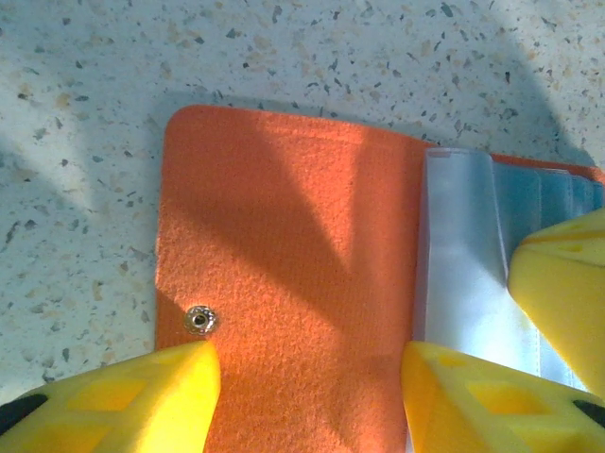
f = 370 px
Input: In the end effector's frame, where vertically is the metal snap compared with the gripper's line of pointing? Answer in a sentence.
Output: For the arm to point straight at the metal snap, its up/down shift in the gripper's own frame is 1.2 centimeters up.
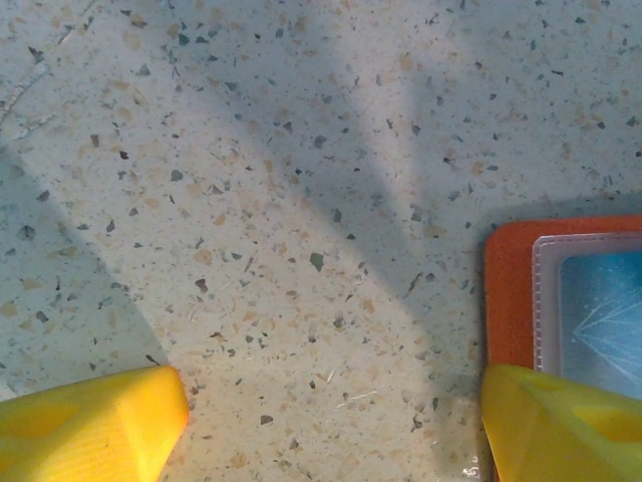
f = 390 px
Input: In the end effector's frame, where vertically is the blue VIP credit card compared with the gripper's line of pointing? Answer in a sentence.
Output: For the arm to point straight at the blue VIP credit card, its up/down shift in the gripper's own frame is 2.2 centimeters up.
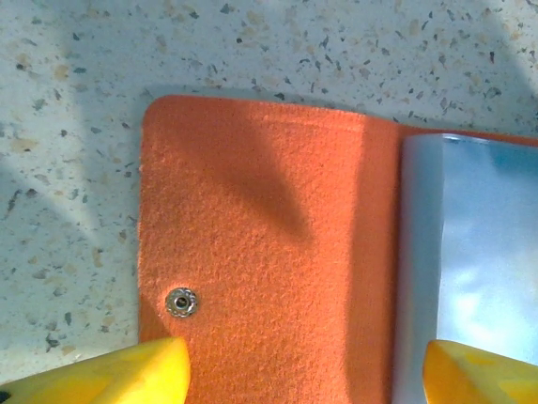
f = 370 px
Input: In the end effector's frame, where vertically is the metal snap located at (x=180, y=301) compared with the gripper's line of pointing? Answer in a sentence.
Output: For the arm to point straight at the metal snap located at (x=180, y=301), its up/down shift in the gripper's own frame is 1.1 centimeters up.
